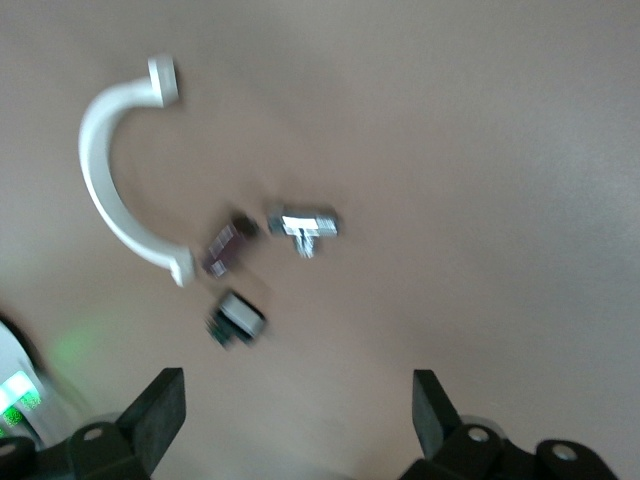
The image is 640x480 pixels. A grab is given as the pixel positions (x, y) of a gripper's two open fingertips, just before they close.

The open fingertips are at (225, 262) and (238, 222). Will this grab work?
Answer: No

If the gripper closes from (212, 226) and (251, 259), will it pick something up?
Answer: Yes

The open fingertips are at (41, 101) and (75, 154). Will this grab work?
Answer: No

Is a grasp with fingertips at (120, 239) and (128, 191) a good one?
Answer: Yes

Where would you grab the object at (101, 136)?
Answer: [[134, 254], [135, 203]]

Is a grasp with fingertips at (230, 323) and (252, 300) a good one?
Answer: Yes

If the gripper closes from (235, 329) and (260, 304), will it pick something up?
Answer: Yes

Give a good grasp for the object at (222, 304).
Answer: [[204, 290], [279, 332]]

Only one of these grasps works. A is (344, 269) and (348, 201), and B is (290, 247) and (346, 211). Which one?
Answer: B

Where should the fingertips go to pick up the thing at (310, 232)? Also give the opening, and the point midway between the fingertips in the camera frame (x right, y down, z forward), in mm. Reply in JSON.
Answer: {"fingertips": [[305, 199], [305, 259]], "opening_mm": 59, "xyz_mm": [-16, -12, 344]}

